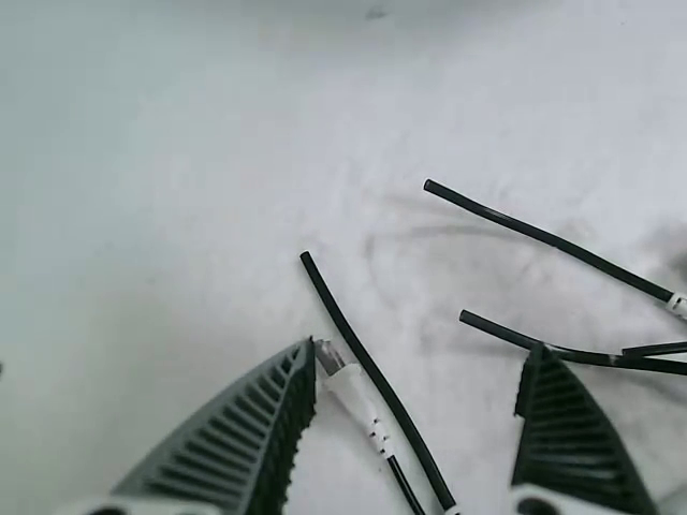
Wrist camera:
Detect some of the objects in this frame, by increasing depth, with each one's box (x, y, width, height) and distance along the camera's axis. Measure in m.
black cable: [386, 456, 39, 59]; 0.185 m
white cable connector: [316, 341, 79, 118]; 0.191 m
black cable: [622, 342, 65, 14]; 0.202 m
black cable: [459, 310, 228, 66]; 0.204 m

